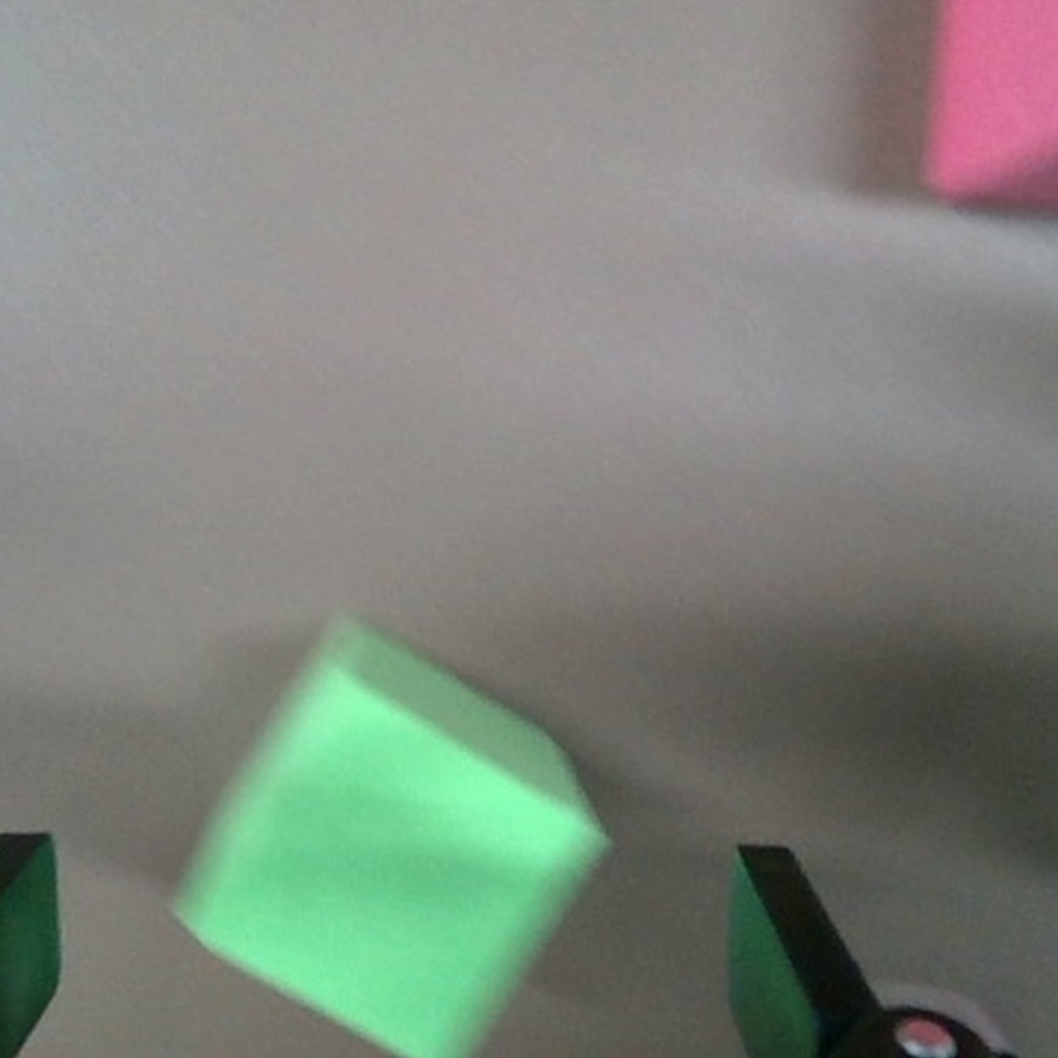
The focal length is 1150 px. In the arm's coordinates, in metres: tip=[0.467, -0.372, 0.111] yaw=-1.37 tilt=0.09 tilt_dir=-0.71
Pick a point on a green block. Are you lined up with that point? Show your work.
Green block: at (403, 840)
Where the gripper would land: (392, 781)
Offset right in the image ~ 0.002 m
Offset up in the image ~ -0.012 m
Image right, in the arm's axes = (cos(yaw), sin(yaw)) = (cos(-1.37), sin(-1.37)) = (0.199, -0.980)
Image up, in the arm's axes = (-sin(yaw), cos(yaw)) = (0.980, 0.199)
Move = offset right * image right + offset up * image up = 0.002 * (0.199, -0.980) + (-0.012) * (0.980, 0.199) = (-0.011, -0.004) m
Goal = tip + move = (0.467, -0.372) + (-0.011, -0.004) = (0.456, -0.376) m
Length of the move = sqrt((-0.011)**2 + (-0.004)**2) = 0.012 m
Lined up (within 0.02 m)? 0.012 < 0.02, so yes
